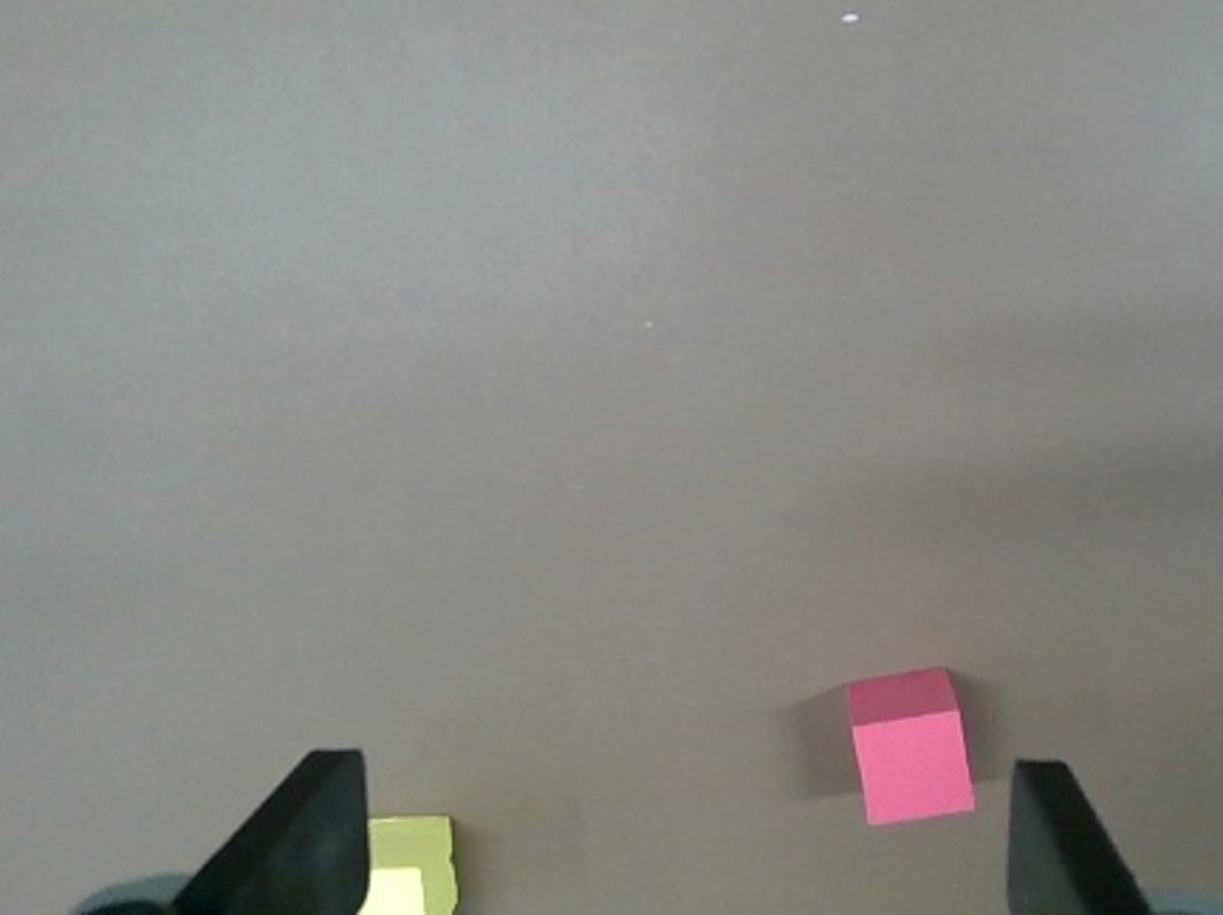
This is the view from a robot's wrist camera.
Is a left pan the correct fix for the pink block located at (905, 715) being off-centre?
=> no
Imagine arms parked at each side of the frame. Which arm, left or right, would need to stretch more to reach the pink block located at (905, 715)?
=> left
